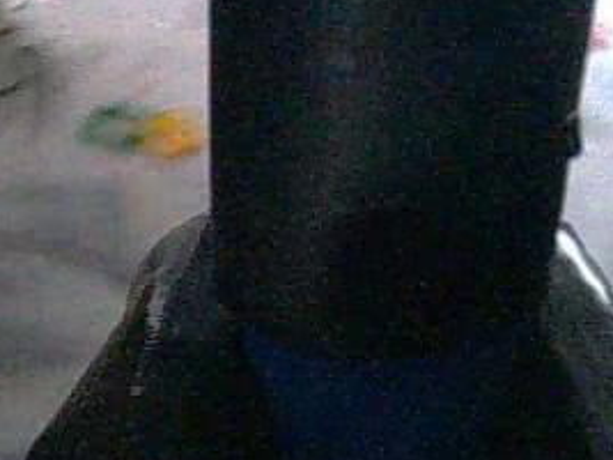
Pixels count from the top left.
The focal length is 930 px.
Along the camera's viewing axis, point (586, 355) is 67mm out.
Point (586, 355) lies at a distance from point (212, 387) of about 27mm.
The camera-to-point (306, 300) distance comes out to 60mm.
